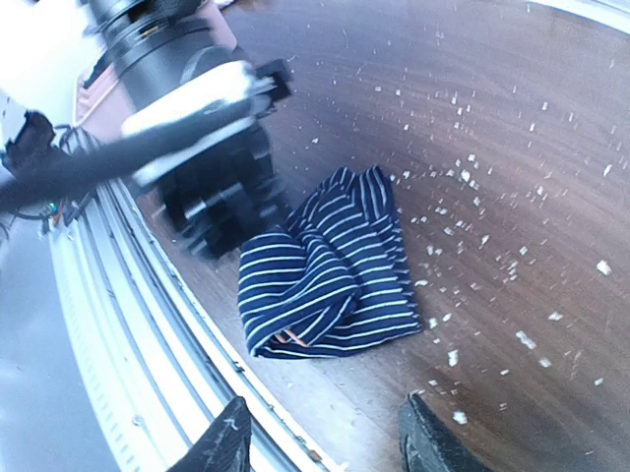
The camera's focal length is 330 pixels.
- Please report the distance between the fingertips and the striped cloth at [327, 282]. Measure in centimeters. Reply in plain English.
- 8 cm from the fingertips.
